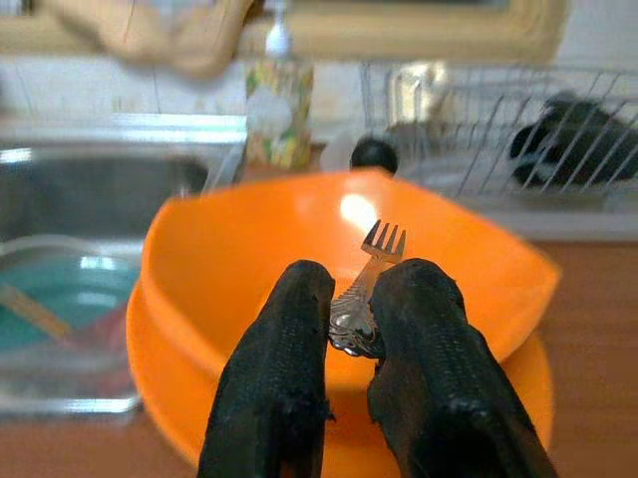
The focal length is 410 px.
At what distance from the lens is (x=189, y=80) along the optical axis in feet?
1.868

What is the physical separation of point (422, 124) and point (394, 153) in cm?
12.1

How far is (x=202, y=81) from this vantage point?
569 mm

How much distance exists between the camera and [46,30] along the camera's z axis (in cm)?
54.8

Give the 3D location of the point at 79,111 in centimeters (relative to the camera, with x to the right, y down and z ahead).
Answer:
(-34.8, -18.1, 58.5)

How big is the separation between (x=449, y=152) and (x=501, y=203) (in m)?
0.114

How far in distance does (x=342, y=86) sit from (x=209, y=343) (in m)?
0.505

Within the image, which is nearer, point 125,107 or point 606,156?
point 606,156

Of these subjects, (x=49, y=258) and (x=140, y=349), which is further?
(x=49, y=258)

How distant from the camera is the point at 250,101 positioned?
18.75 inches

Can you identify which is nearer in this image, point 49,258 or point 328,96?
point 49,258

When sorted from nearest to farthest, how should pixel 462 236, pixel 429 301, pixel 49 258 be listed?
pixel 429 301 → pixel 462 236 → pixel 49 258

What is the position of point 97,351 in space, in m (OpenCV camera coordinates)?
(-0.119, 0.064, 0.217)

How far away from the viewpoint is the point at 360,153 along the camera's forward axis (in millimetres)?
383

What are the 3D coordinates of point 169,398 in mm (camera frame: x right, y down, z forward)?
(-66, 75, 181)

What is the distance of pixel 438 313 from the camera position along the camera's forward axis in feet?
0.236

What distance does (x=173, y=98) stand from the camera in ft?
1.901

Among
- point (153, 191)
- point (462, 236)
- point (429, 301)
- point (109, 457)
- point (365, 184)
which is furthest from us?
point (153, 191)

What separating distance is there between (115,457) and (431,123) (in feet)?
1.437

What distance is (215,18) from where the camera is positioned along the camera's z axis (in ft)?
1.710

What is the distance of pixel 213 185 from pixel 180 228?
213 millimetres

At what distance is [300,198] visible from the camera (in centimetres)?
28.2

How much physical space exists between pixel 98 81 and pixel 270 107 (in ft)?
0.941
